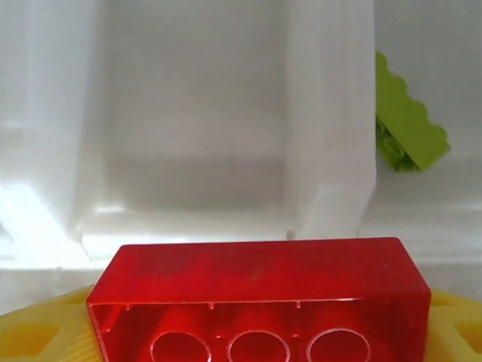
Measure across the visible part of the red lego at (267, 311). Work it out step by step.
True size ≈ 6.6 cm
Edges: (89, 311), (428, 311)
Size in the image = 428 - 89 = 339 px
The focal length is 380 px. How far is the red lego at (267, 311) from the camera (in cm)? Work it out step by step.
Distance = focal length × true size / size in the image = 380 × 6.6 / 339 = 7.4 cm
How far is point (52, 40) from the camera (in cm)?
14.5
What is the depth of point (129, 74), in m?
0.209
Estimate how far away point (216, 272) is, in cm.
7.3
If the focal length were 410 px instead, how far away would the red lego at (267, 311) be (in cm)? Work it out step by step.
Distance = focal length × true size / size in the image = 410 × 6.6 / 339 = 8.0 cm
